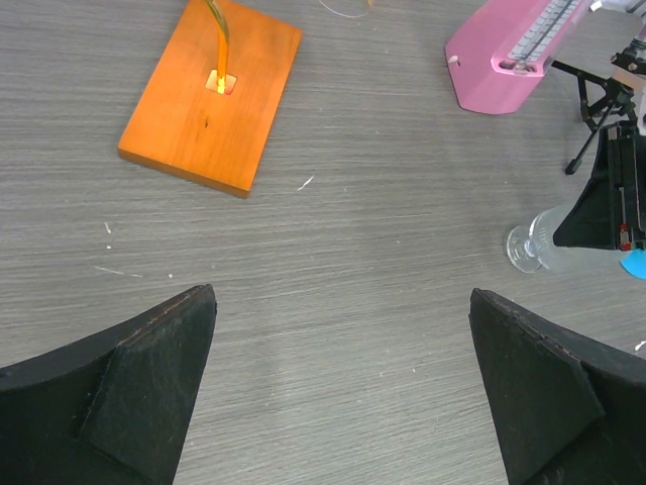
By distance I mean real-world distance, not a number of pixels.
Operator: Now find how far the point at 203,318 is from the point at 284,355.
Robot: 10.2 in
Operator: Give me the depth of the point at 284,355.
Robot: 15.3 in
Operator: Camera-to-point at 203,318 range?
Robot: 5.5 in
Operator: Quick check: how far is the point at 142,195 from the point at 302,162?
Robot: 6.2 in
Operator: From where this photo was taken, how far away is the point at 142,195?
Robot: 15.8 in
